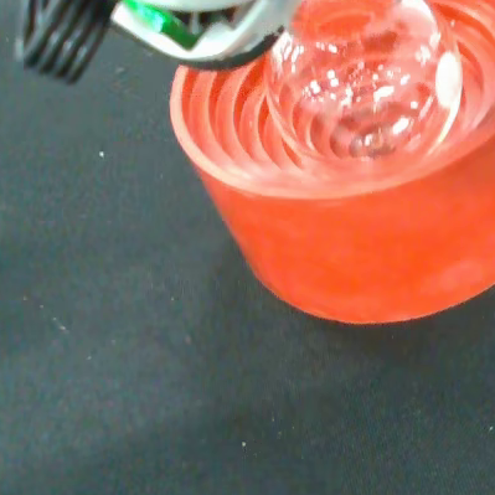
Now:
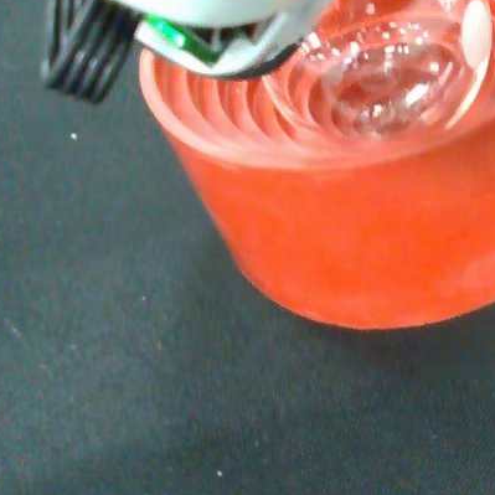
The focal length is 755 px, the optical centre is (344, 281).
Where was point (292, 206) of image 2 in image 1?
[301, 228]
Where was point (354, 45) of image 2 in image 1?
[348, 89]
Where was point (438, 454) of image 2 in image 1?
[421, 426]
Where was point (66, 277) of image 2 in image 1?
[103, 281]
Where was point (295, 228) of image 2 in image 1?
[303, 245]
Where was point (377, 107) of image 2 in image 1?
[368, 136]
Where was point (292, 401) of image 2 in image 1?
[301, 384]
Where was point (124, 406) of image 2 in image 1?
[161, 390]
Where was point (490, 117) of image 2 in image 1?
[457, 157]
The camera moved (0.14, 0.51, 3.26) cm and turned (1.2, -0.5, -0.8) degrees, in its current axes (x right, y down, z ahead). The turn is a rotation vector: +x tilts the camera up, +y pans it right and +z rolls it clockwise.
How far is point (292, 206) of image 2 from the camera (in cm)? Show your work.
Same point in image 1: (301, 228)
Lens distortion: small
Without the rotation = (301, 228) rotated by (-1.2, 0.5, 0.8) degrees = (308, 243)
Parallax in y = 243 - 206 = 37 px
Pixels from centre = 243 - 281 = -38 px
Depth = (focal length * move down - pixels from centre * move ahead) / parallax = (755 * 0.51 - (-38) * 3.26) / 37 = (385.05 - (-123.88)) / 37 = 508.93 / 37 = 13.8 cm
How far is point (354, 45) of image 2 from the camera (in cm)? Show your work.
Same point in image 1: (348, 89)
Lens distortion: small
Without the rotation = (348, 89) rotated by (-1.2, 0.5, 0.8) degrees = (357, 106)
Parallax in y = 106 - 45 = 61 px
Pixels from centre = 106 - 281 = -175 px
Depth = (focal length * move down - pixels from centre * move ahead) / parallax = (755 * 0.51 - (-175) * 3.26) / 61 = (385.05 - (-570.5)) / 61 = 955.55 / 61 = 15.7 cm
